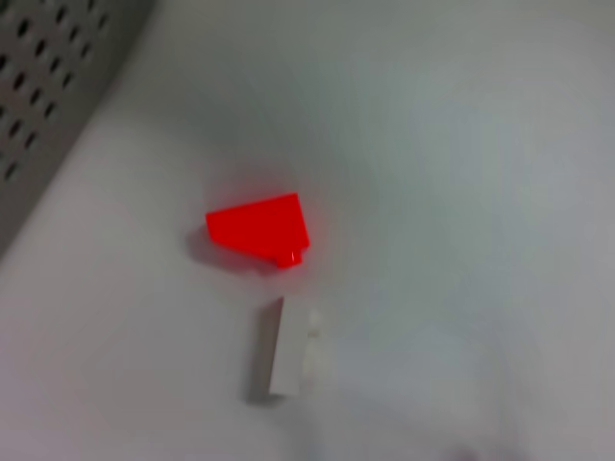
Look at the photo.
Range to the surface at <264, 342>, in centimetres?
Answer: 20.2 centimeters
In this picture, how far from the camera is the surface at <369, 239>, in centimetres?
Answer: 20.8 centimeters
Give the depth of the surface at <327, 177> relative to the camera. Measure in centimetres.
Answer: 21.0 centimeters
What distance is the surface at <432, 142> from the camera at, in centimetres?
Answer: 21.3 centimeters
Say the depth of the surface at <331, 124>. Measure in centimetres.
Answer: 21.3 centimeters
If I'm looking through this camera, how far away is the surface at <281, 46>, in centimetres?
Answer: 21.5 centimeters
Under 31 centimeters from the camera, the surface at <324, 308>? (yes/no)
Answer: Yes
